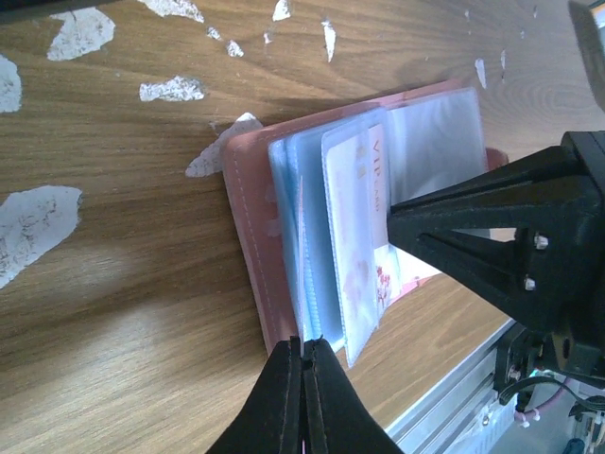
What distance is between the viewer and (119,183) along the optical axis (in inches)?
4.03

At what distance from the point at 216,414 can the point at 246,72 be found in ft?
0.403

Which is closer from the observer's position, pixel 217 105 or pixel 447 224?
pixel 217 105

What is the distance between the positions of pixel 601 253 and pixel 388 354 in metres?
0.118

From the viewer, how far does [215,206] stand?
0.404 feet

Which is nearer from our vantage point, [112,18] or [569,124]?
[112,18]

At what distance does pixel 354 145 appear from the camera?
0.454 feet

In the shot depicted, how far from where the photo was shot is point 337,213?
13.1 centimetres

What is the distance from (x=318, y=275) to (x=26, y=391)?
0.092 m

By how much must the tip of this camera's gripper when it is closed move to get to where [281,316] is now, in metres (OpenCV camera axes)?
(-0.009, -0.001, 0.049)

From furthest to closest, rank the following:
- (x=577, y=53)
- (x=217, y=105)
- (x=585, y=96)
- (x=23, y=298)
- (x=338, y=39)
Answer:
(x=585, y=96) → (x=577, y=53) → (x=338, y=39) → (x=217, y=105) → (x=23, y=298)

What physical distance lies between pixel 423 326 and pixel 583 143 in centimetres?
13.3

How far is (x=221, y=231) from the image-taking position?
0.414ft

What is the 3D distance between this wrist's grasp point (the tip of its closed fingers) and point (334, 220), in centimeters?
5.2

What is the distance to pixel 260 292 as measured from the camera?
13.7 centimetres

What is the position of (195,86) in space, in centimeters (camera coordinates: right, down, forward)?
(-3.2, -4.4, 11.2)

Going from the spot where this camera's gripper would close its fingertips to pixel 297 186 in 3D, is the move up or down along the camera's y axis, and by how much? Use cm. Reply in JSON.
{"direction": "up", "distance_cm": 4.9}

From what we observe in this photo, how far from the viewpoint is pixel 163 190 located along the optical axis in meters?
0.111

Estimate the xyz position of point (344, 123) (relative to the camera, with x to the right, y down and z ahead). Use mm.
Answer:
(16, -39, 135)

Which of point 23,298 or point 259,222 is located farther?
point 259,222

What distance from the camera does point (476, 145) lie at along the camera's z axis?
0.675 ft

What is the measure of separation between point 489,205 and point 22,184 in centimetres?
15.2

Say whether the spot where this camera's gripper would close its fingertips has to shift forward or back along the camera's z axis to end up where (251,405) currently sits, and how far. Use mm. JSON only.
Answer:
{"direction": "back", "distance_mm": 34}

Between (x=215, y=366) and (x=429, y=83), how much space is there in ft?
0.564

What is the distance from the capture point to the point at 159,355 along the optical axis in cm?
11.8

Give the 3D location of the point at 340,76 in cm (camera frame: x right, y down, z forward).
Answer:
(1.6, -6.3, 15.2)

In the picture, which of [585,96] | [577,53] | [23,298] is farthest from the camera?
[585,96]
